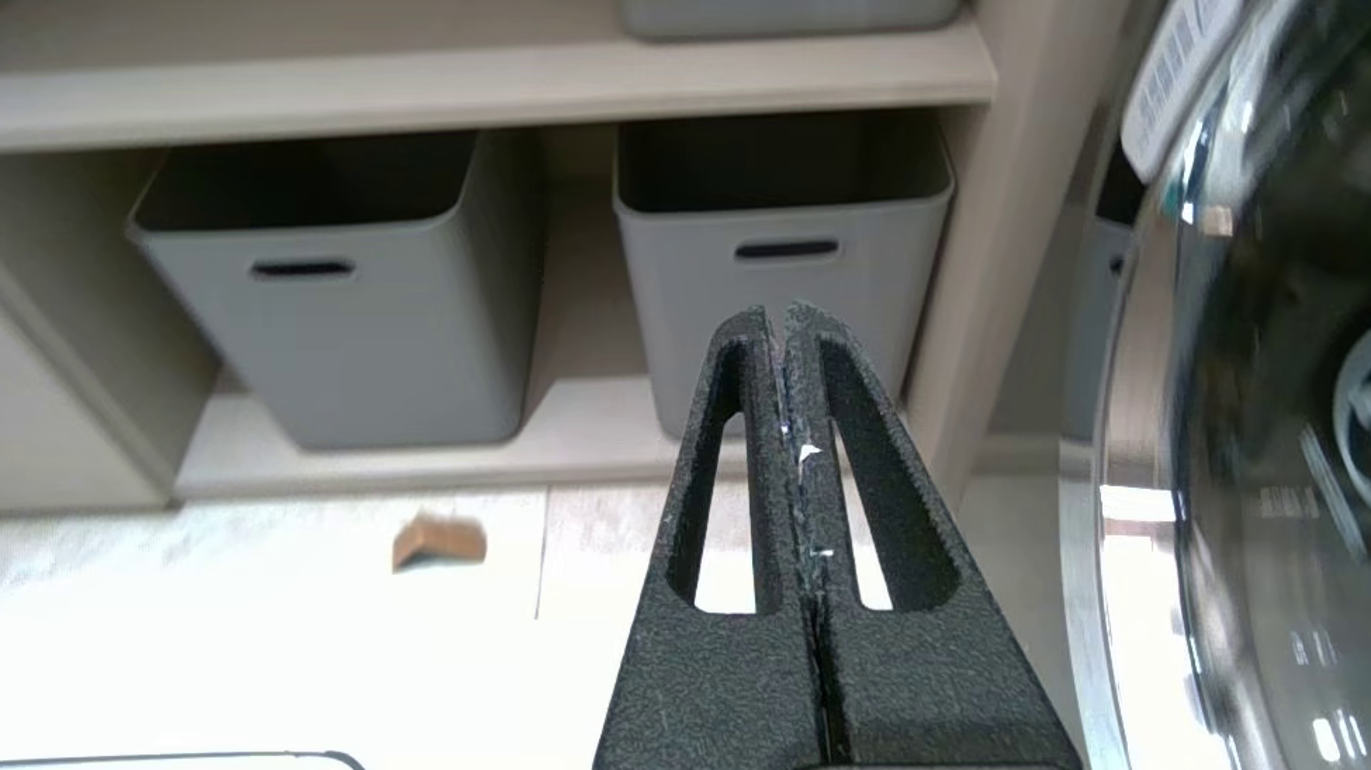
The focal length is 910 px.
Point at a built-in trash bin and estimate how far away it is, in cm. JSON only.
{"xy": [785, 187], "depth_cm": 97.0}
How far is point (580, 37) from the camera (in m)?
0.64
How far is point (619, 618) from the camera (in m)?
0.82
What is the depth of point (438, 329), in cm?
76.0
